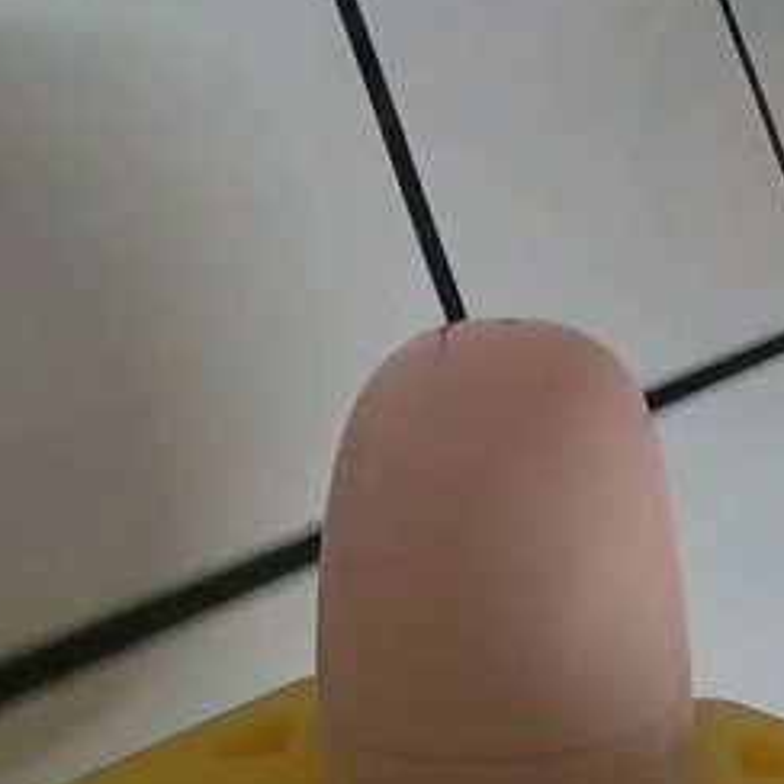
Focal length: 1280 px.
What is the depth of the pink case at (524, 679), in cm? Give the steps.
Physical size ≈ 2.0 cm
Edge pixels: (316, 692), (688, 670)
Apparent size = √((688 − 316)² + (692 − 670)²) = 373 px
Depth = focal length × physical size / apparent size = 1280 × 2.0 / 373 = 6.9 cm
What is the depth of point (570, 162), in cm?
18.5
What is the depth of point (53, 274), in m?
0.119
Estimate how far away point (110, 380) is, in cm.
12.0
